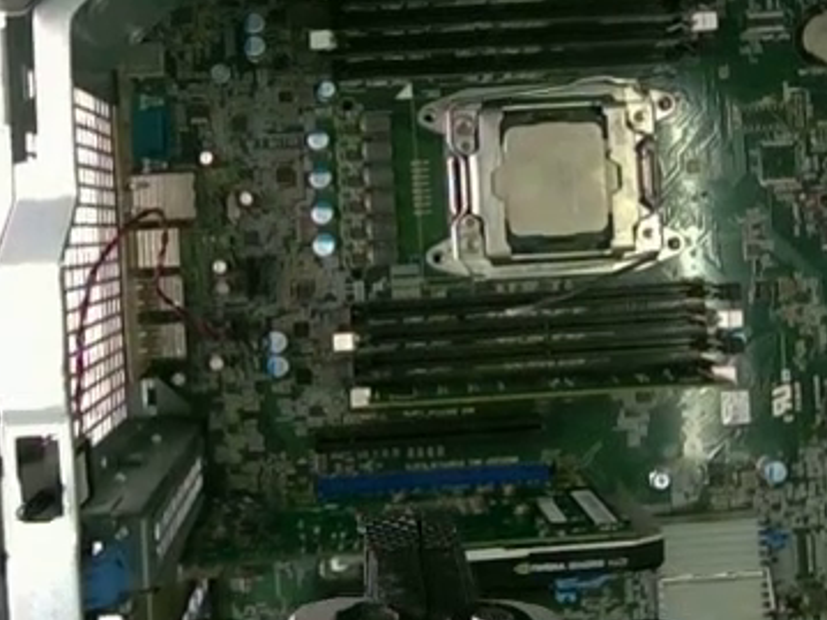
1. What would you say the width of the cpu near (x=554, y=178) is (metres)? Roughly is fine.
0.04 metres
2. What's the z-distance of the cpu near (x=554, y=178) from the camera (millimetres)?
354 millimetres
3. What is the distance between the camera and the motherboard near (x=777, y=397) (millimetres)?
362 millimetres
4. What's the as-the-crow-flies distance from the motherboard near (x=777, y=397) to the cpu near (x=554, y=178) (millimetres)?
126 millimetres
